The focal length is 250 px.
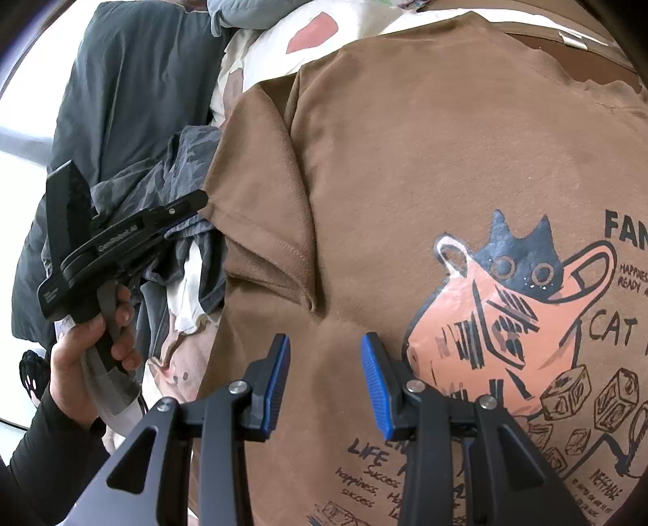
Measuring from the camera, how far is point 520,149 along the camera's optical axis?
0.288 feet

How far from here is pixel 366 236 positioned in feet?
0.445

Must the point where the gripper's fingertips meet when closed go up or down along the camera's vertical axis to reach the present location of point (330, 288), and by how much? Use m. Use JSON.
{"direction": "up", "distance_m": 0.026}

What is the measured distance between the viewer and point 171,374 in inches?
10.31

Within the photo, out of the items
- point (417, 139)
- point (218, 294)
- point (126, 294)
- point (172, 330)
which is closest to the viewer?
point (417, 139)

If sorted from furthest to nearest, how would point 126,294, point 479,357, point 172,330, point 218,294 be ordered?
point 172,330, point 218,294, point 126,294, point 479,357

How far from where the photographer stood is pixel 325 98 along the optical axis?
0.568 feet

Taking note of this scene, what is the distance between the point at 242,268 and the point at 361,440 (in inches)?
5.72

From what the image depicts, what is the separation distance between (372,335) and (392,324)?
0.013 m

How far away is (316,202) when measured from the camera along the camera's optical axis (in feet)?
0.524

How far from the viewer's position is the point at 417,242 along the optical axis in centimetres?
11.9

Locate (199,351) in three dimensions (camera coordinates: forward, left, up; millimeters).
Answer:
(234, 133, -87)

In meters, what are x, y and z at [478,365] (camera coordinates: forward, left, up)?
(0.089, -0.068, -0.042)

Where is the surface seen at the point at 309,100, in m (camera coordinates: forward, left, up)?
(0.182, 0.012, 0.148)

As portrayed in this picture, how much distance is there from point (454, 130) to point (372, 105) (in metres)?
0.065

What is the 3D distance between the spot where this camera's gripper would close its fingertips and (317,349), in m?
0.017

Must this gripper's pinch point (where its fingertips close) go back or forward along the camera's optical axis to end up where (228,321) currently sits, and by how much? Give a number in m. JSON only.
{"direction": "forward", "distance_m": 0.072}

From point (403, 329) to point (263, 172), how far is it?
0.151 metres

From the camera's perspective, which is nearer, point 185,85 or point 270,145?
point 270,145

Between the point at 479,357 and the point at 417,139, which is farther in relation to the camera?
the point at 417,139

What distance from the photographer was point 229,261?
0.635ft

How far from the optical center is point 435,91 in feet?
0.403

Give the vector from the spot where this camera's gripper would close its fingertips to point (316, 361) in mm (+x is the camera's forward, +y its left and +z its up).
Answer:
(10, 6, -18)

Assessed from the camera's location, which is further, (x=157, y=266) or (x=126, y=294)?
(x=157, y=266)

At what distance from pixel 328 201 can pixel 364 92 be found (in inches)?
3.82

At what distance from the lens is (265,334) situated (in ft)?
0.577

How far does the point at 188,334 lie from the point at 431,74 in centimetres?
34.7
